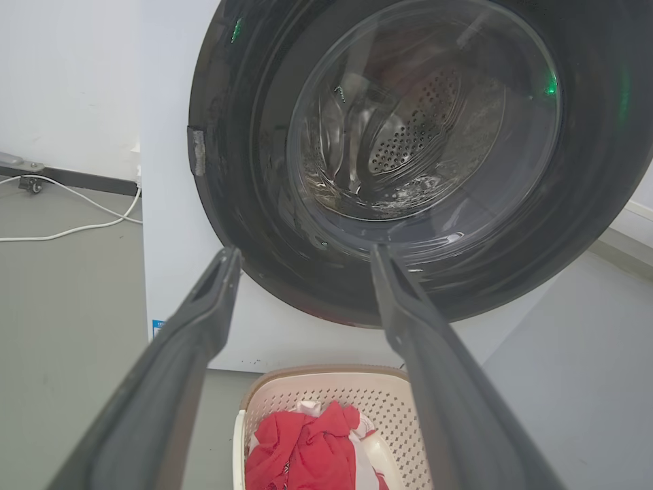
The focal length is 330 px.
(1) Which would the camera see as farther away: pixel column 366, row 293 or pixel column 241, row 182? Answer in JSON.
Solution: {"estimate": "pixel column 366, row 293"}
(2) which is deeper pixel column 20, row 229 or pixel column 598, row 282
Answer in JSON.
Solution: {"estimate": "pixel column 598, row 282"}
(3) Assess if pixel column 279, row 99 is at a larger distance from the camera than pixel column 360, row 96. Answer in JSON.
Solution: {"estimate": false}
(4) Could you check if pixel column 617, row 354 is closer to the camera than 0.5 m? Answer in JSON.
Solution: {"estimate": false}
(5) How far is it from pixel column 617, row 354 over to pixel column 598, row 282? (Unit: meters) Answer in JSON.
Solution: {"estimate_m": 0.431}
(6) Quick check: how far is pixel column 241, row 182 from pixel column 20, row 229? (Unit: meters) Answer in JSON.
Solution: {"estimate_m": 0.850}
